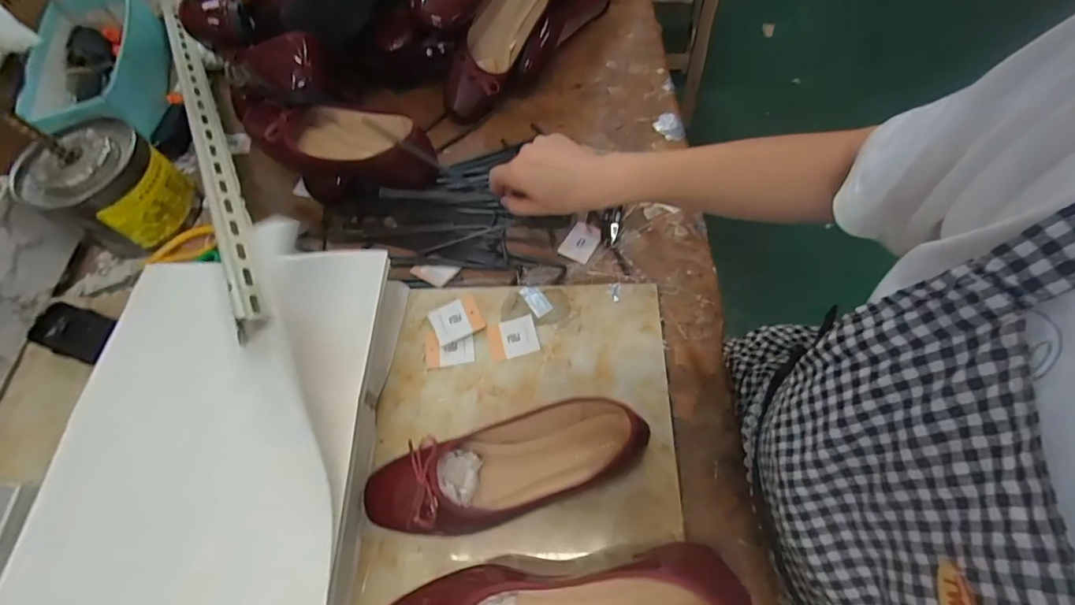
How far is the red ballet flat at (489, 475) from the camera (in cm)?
40.0
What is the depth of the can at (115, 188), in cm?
54.8
